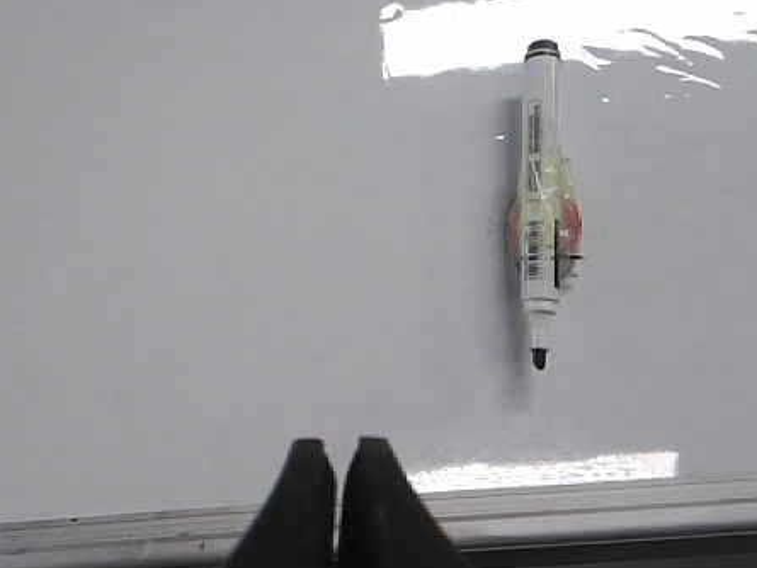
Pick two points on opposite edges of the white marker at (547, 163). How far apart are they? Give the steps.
Actual size ≈ 13.3 cm
Edges: (547, 39), (547, 354)
Size in pixels = 354 - 39 = 315 px
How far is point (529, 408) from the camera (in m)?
0.325
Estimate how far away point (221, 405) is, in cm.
32.5
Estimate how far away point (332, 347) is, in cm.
33.1
